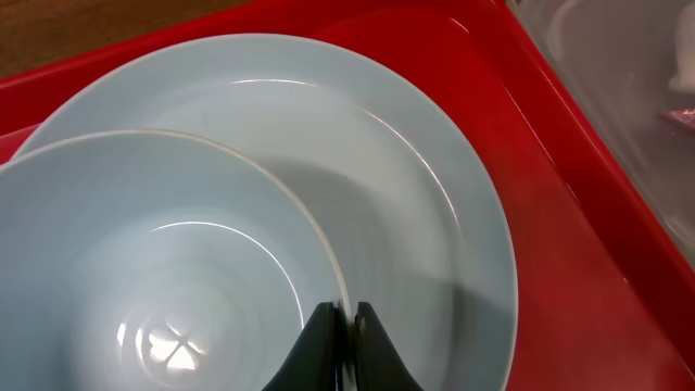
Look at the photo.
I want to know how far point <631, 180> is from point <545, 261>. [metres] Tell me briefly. About 0.058 metres.
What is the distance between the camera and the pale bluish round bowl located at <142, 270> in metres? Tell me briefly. 0.129 metres, roughly.
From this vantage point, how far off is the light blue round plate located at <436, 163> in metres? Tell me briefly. Its depth is about 0.154 metres.
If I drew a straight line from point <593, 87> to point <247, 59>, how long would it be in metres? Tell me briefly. My estimate is 0.167 metres.
